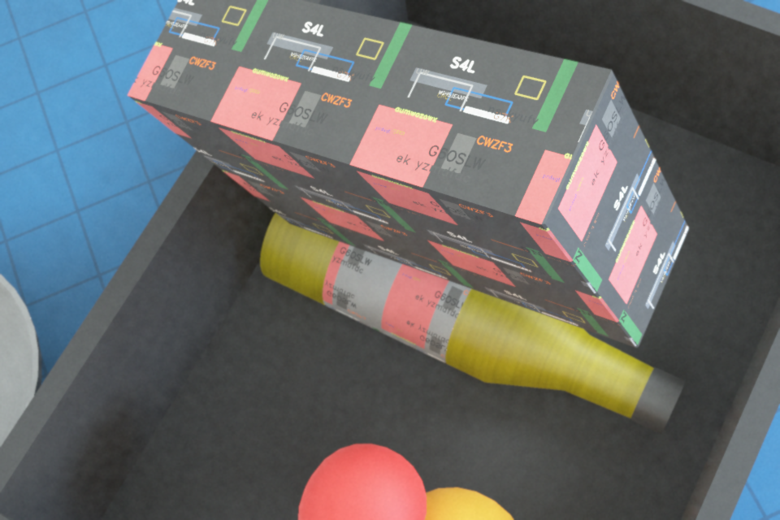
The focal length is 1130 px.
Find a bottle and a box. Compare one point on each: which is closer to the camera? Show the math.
Bottle: pixel (466, 326), depth ≈ 58.1 cm
Box: pixel (428, 152), depth ≈ 41.3 cm
Depths: 41.3 < 58.1
Answer: box
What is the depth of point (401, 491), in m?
0.49
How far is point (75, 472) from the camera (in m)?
0.57
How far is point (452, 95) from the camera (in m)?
0.42
